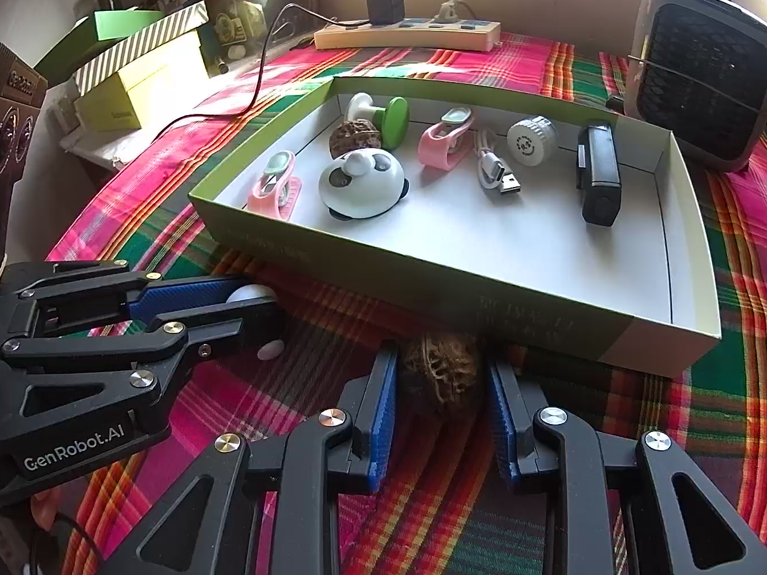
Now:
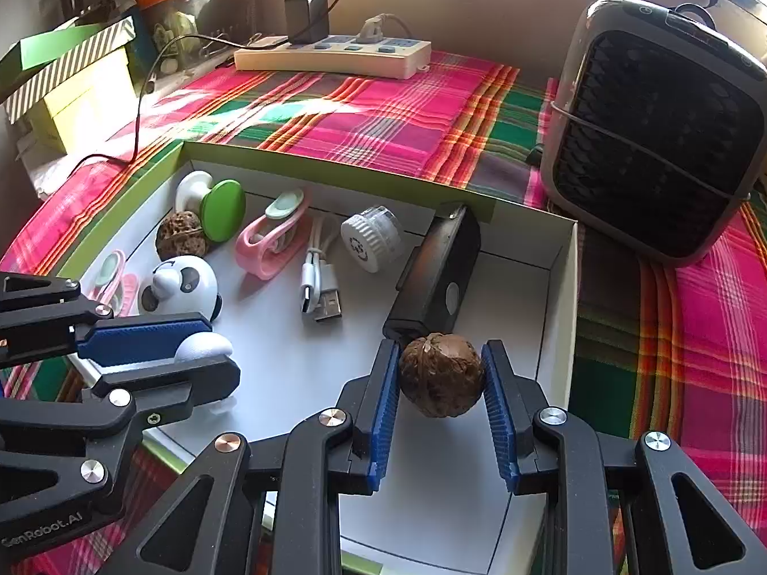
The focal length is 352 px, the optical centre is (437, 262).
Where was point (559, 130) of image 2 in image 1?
[638, 73]
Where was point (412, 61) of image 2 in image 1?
[491, 36]
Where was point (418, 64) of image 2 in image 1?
[494, 40]
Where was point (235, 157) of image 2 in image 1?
[388, 87]
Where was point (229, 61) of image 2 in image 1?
[304, 43]
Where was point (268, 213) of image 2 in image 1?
[445, 120]
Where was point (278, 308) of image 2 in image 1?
[463, 188]
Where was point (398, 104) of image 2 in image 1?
[493, 67]
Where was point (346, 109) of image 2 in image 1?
[450, 70]
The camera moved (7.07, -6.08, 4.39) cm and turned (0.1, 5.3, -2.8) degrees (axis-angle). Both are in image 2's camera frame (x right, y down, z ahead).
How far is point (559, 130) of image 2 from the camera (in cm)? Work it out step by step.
Match in image 1: (638, 73)
Lens distortion: too large to triangulate
Depth by eye ≈ 16.6 cm
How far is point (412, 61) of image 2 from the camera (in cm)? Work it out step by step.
Match in image 1: (491, 36)
Lens distortion: too large to triangulate
Depth by eye ≈ 31.7 cm
